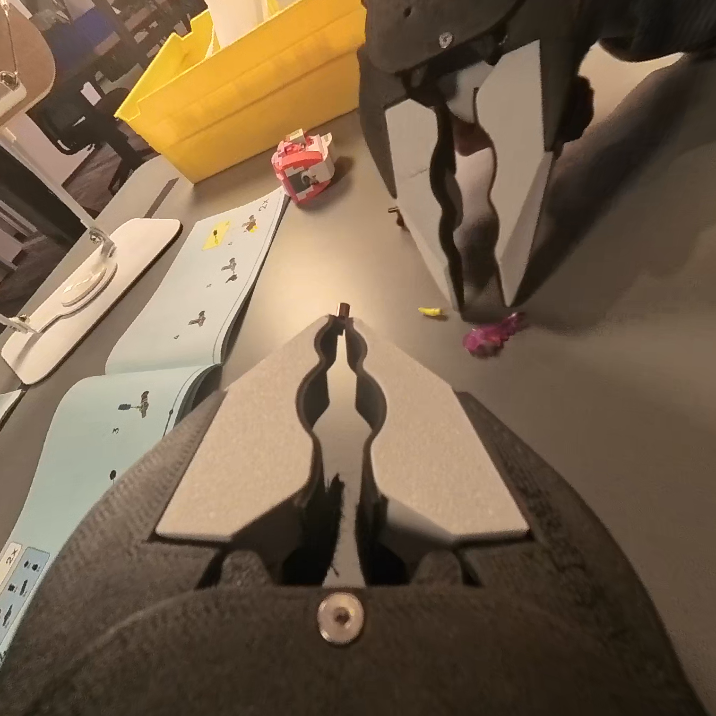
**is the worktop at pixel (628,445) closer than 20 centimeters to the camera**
Yes.

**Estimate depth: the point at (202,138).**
42.3 centimeters.

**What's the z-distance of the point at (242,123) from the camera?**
41.0 centimeters.

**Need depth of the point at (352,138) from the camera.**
36.6 centimeters.

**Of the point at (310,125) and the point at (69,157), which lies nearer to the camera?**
The point at (310,125).

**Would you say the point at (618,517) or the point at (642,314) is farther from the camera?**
The point at (642,314).

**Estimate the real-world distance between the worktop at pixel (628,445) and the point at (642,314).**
5.9 centimeters.

